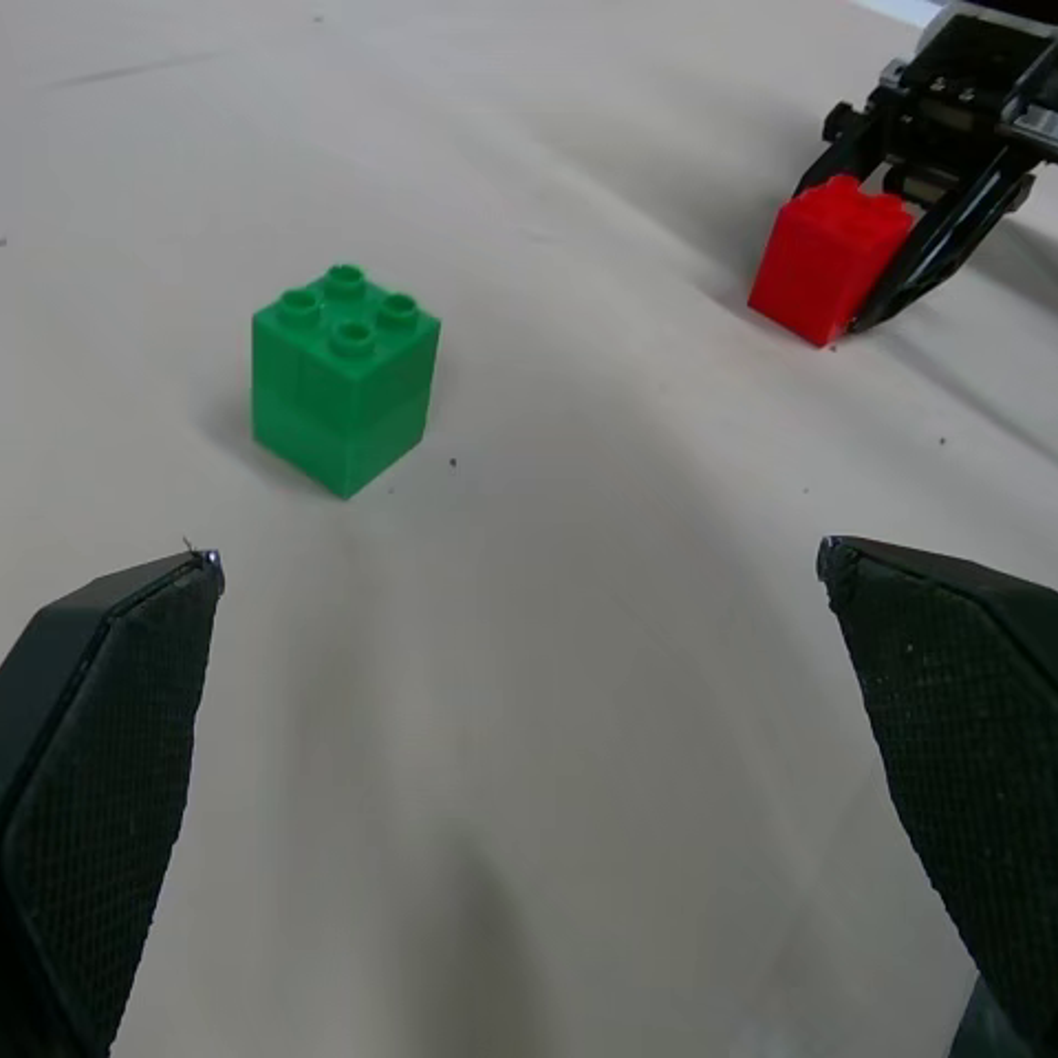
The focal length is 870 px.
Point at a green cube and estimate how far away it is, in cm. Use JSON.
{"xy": [342, 351], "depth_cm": 18.6}
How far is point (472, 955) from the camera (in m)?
0.147
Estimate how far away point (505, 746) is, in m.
0.175
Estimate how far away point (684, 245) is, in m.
0.327
